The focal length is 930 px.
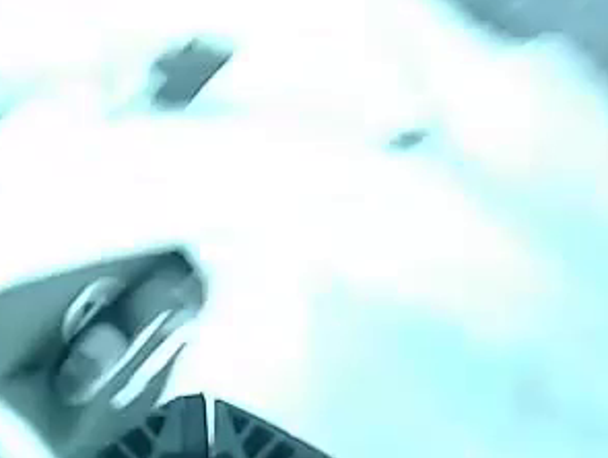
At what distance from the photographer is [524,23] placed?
0.836ft

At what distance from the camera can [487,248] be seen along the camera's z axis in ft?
0.647

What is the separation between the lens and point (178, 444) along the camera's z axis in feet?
0.380

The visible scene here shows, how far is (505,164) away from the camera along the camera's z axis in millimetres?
216

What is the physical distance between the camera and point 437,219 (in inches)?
7.81
